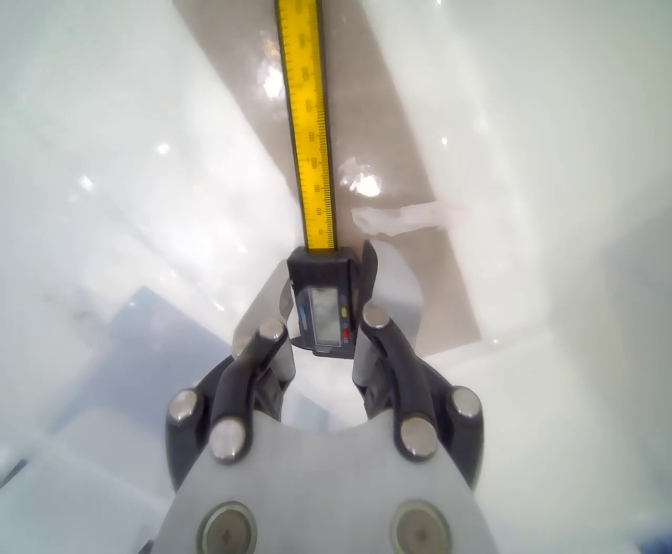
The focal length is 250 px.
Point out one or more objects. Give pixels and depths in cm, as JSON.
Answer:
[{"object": "digital caliper", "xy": [309, 131], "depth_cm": 10.0}]

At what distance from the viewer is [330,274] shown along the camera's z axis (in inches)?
4.51

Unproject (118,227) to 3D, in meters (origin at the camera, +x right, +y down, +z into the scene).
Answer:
(-0.120, -0.023, 0.138)

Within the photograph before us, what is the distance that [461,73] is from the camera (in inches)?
3.59

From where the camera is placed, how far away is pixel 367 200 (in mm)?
118

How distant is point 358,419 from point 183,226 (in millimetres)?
195

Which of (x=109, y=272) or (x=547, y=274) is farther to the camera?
(x=109, y=272)

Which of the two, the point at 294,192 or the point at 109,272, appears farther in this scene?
the point at 109,272

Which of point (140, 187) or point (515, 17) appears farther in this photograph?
point (140, 187)

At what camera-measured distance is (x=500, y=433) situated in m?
0.21

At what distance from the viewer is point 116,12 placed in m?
0.09

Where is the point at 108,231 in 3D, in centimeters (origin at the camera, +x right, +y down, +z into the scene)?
(-12.8, -2.1, 14.0)

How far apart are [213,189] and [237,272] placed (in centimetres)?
4.8

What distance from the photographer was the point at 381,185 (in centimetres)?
11.4

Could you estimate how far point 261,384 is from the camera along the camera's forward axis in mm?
74

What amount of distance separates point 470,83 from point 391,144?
36 millimetres

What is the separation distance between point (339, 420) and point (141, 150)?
23.0 centimetres

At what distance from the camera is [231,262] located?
0.470ft
